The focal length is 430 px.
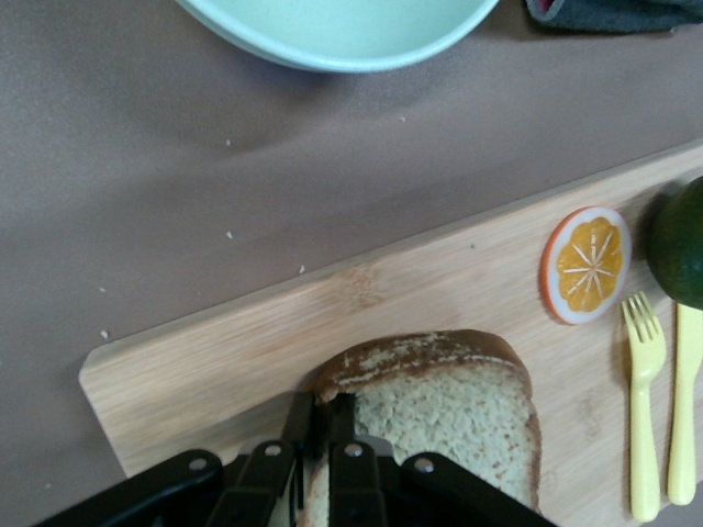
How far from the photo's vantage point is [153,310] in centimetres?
15.1

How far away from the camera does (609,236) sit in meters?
0.20

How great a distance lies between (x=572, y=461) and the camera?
0.24 meters

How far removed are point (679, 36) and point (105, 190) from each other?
283mm

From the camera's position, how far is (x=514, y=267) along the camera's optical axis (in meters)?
0.19

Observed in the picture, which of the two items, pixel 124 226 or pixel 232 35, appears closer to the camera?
pixel 232 35

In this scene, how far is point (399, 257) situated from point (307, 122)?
2.45 inches

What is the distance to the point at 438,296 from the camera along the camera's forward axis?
17.9cm

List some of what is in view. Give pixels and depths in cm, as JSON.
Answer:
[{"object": "orange slice", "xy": [584, 265], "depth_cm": 20.1}, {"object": "wooden cutting board", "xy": [275, 329], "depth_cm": 15.5}, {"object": "yellow fork", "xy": [646, 406], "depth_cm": 24.3}]

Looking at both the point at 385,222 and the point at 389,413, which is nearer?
the point at 389,413

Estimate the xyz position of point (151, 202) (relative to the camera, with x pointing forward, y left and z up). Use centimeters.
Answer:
(14.4, 6.9, 2.1)

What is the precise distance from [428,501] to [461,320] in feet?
0.31

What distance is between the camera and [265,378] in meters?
0.16

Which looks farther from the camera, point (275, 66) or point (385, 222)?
point (385, 222)

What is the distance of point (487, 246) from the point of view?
183mm

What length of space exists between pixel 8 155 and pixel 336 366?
0.412 ft

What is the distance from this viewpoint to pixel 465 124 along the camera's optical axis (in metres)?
0.18

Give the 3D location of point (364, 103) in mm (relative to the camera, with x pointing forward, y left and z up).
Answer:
(165, -4, 63)
